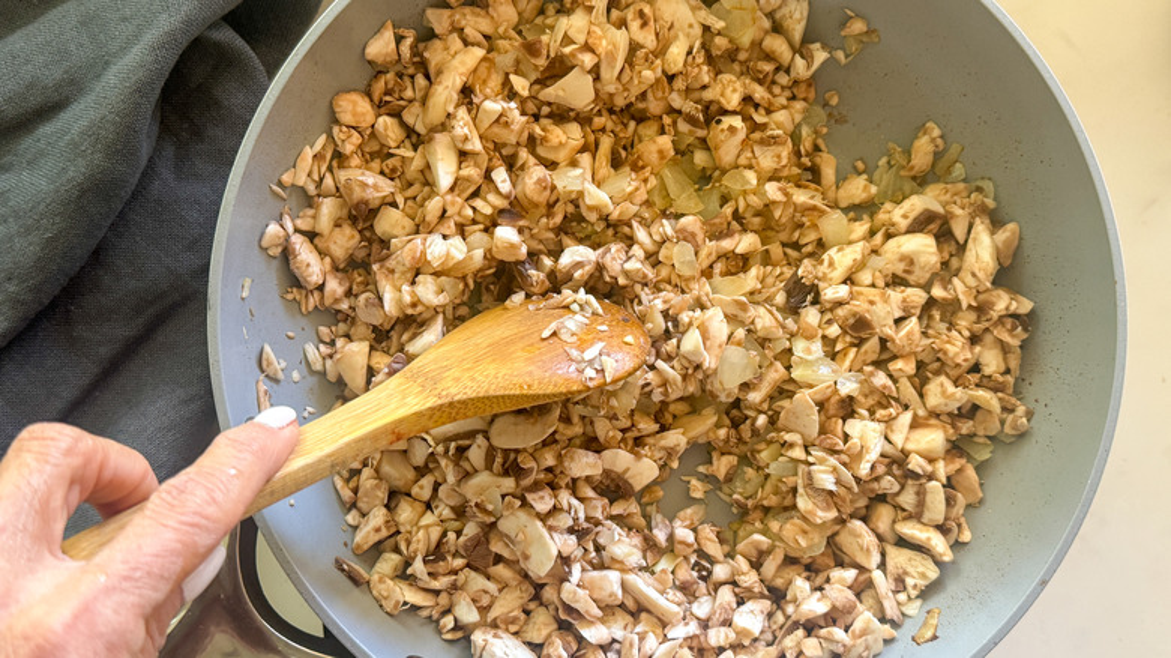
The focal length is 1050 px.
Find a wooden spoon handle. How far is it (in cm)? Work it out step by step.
Location: (308, 452)
Edge pixels: (68, 555), (431, 401)
Size in pixels = √((431 - 68)² + (555 - 401)²) = 394 px
True size ≈ 10.8 cm
Distance = focal length × true size / size in pixels = 1050 × 10.8 / 394 = 28.8 cm
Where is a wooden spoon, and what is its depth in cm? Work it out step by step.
Location: (440, 395)
Edge pixels: (62, 549), (634, 319)
Size in pixels = √((634 - 62)² + (549 - 319)²) = 617 px
True size ≈ 18.4 cm
Distance = focal length × true size / size in pixels = 1050 × 18.4 / 617 = 31.3 cm
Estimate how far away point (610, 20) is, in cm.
34.4
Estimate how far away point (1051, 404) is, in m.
0.332
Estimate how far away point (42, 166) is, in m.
0.319
